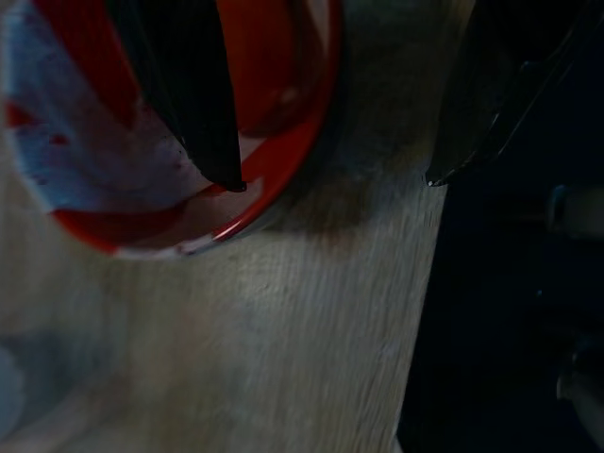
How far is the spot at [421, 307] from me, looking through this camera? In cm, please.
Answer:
15.0
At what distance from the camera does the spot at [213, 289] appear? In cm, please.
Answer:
18.3
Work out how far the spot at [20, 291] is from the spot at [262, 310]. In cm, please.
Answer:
17.2
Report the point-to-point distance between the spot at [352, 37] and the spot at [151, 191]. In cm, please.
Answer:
10.8
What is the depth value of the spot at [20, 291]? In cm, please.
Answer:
23.4
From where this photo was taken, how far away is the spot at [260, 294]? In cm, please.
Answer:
17.5
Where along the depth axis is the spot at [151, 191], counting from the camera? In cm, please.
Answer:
15.8
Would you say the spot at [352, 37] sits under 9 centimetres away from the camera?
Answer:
no
